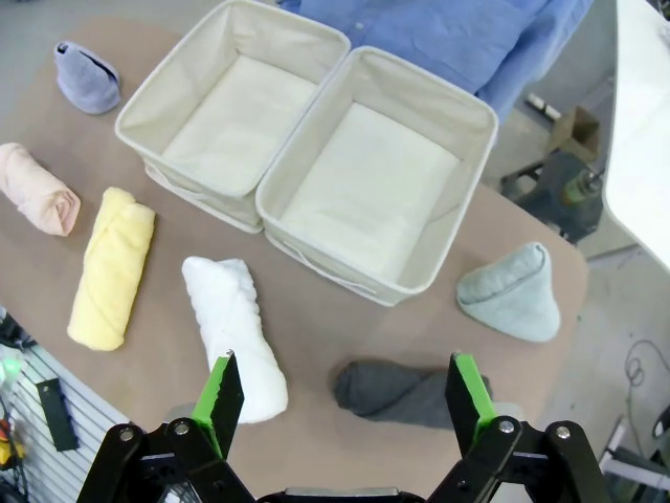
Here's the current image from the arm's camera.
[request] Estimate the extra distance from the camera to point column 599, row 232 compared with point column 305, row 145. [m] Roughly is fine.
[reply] Approximately 1.2 metres.
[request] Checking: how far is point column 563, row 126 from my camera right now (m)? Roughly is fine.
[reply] Approximately 1.6 metres.
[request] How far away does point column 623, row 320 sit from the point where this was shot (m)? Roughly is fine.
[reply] Approximately 1.6 metres.
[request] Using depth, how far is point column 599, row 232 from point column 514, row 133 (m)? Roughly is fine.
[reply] Approximately 0.7 metres.
